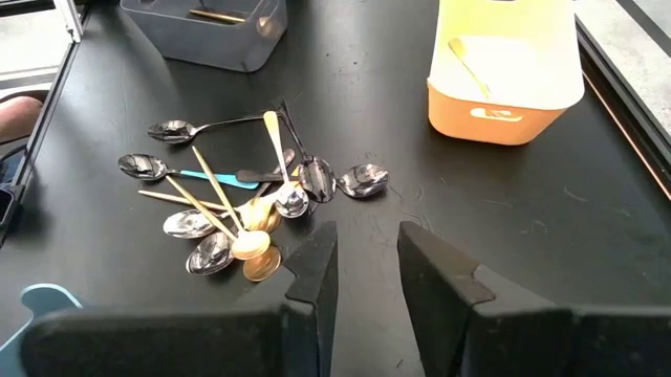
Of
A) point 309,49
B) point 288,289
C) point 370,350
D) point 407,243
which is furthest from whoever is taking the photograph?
point 309,49

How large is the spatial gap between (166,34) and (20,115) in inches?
11.52

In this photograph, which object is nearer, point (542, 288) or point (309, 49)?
point (542, 288)

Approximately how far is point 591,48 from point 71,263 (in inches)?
28.26

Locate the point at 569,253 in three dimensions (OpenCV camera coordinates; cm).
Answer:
(23.4, 6.5, 33.4)

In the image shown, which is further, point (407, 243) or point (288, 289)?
point (407, 243)

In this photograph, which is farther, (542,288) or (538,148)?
(538,148)

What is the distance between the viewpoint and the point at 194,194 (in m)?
0.406

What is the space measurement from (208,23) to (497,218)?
1.386 ft

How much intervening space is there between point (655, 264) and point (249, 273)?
1.298 ft

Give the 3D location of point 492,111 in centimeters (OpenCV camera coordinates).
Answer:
(16.2, -7.9, 34.7)

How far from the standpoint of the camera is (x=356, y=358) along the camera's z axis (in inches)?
12.07

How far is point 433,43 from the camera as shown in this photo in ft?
1.675

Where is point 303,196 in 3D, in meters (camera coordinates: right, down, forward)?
(-0.034, 0.009, 0.372)

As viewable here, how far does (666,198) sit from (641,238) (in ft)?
0.200

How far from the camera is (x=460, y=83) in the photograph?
0.459 m

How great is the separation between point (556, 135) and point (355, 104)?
250 millimetres

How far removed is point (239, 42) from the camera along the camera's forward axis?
0.449m

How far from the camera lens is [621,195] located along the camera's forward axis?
1.185 ft

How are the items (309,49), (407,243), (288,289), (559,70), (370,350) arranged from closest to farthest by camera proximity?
1. (288,289)
2. (407,243)
3. (370,350)
4. (559,70)
5. (309,49)

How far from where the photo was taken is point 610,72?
1.452 feet

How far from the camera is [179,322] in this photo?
0.116 feet

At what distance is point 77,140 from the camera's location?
18.55 inches
